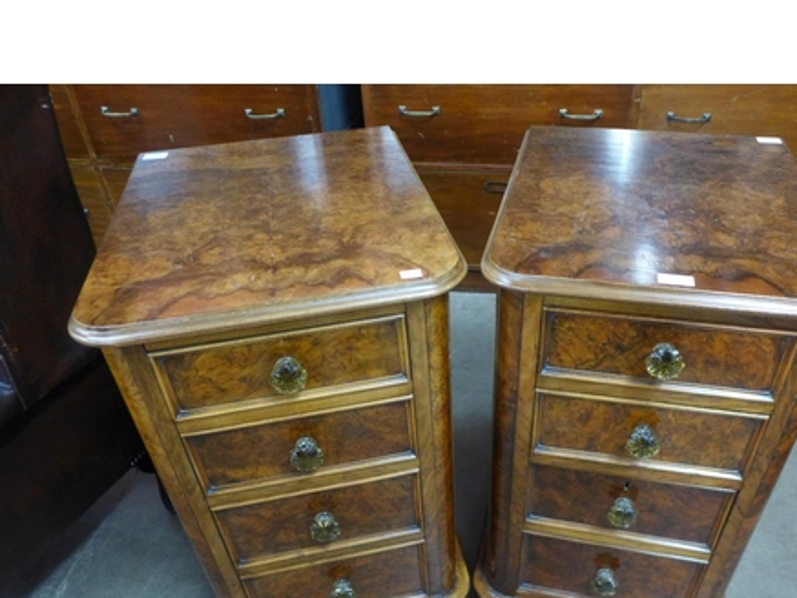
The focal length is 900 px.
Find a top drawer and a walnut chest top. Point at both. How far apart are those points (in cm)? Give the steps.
Top drawer: at (487, 115), depth ~ 173.4 cm
Walnut chest top: at (675, 225), depth ~ 103.9 cm
Offset in the image plane ~ 39.0 cm
Depth offset = 173.4 - 103.9 = 69.5 cm
Distance = sqrt(offset in the image plane**2 + depth offset**2) = sqrt(39.0**2 + 69.5**2) = 79.7 cm
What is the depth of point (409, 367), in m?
1.014
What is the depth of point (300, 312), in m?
0.926
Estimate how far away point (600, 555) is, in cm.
120.2
